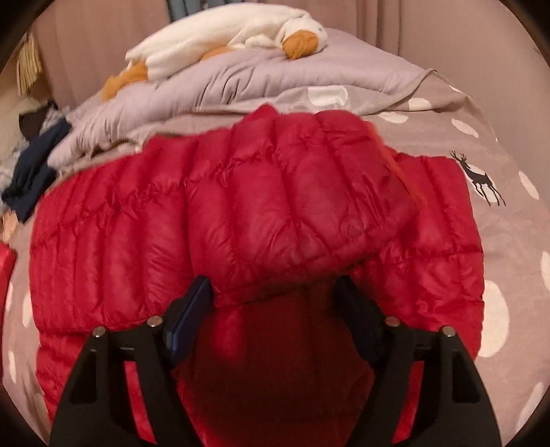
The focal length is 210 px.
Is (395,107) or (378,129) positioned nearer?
(378,129)

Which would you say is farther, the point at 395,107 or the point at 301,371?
the point at 395,107

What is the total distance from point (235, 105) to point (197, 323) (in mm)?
295

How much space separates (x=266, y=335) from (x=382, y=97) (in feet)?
1.208

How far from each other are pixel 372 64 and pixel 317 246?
1.548 ft

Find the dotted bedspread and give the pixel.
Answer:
(516, 241)

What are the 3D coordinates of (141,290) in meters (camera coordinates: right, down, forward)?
(-0.072, 0.035, 0.094)

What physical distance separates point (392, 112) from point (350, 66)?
0.141 meters

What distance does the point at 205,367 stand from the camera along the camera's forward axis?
0.083 meters

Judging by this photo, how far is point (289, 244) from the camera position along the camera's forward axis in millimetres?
92

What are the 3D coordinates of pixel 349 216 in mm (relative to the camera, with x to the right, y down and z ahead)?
(34, -4, 93)

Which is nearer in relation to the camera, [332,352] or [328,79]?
[332,352]

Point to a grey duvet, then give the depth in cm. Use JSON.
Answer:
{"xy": [275, 79], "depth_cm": 28.1}

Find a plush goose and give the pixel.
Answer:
(223, 38)

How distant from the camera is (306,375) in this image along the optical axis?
7.9 cm

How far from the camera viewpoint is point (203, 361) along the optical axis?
0.084 meters

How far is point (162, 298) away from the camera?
0.093m

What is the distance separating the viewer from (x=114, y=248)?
0.335 feet

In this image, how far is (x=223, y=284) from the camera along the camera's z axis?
0.097 m

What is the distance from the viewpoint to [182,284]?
0.325ft
